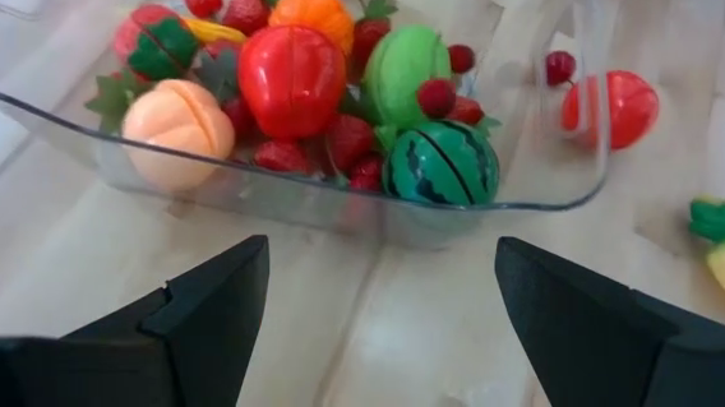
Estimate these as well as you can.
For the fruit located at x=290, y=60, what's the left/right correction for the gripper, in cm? left by 3.9 centimeters
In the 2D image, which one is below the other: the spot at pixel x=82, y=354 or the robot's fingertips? the spot at pixel x=82, y=354
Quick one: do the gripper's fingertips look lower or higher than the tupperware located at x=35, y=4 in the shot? lower
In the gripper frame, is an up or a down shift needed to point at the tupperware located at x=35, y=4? up
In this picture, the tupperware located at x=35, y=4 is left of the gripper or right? left
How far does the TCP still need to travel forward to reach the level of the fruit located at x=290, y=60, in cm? 11.8 centimeters
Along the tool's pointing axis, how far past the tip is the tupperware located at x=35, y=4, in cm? 19.9 centimeters
